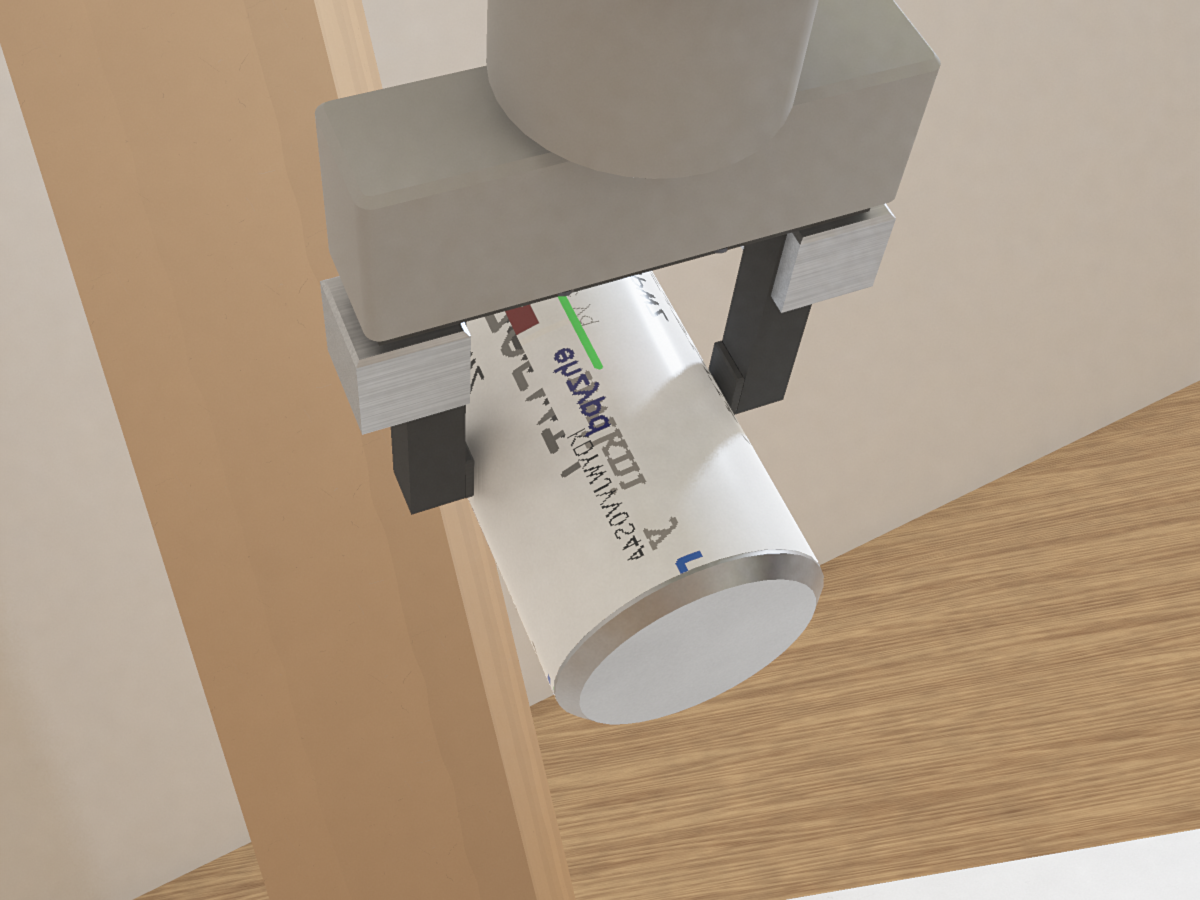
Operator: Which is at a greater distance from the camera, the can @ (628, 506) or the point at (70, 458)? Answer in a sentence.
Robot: Of the two, the can @ (628, 506) and the point at (70, 458), the farther is the point at (70, 458).
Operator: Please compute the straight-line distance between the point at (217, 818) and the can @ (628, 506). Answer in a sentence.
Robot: The estimated distance from the can @ (628, 506) to the point at (217, 818) is 235 centimeters.
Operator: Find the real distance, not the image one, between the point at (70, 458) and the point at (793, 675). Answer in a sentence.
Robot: The straight-line distance between the point at (70, 458) and the point at (793, 675) is 130 centimeters.
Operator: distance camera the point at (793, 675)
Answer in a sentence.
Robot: The distance from the camera to the point at (793, 675) is 271 centimeters.
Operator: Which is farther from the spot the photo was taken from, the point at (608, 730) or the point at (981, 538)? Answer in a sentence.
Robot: Looking at the point at (608, 730) and the point at (981, 538), the one further back is the point at (981, 538).
